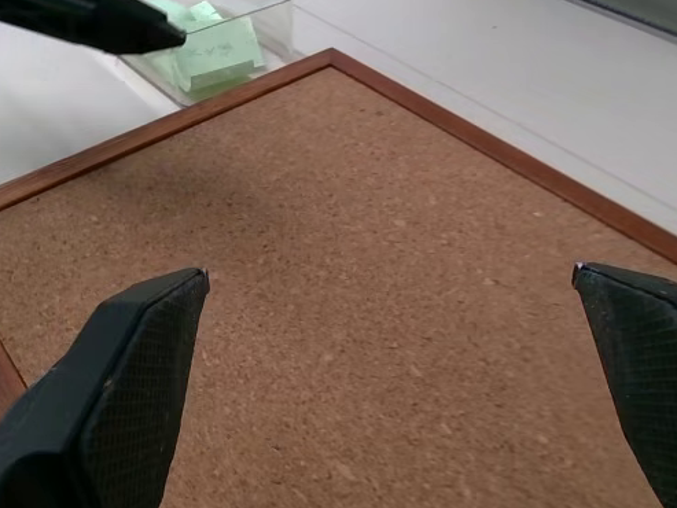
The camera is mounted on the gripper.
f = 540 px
Operator: The point at (640, 391) — depth? Tell me briefly.
Robot: Depth: 3.2 in.
Operator: the point at (94, 412) further from lens than the point at (247, 52)
Robot: No
Operator: Which one's further back, the point at (190, 158) or the point at (563, 365)? Tell me briefly.
Robot: the point at (190, 158)
Operator: Report the depth value at the point at (154, 305). Tell me briefly.
Robot: I'd say 3.1 in.
Operator: Please report the distance between the lens and the point at (672, 287). Tell me briefly.
Robot: Looks like 3.1 in.
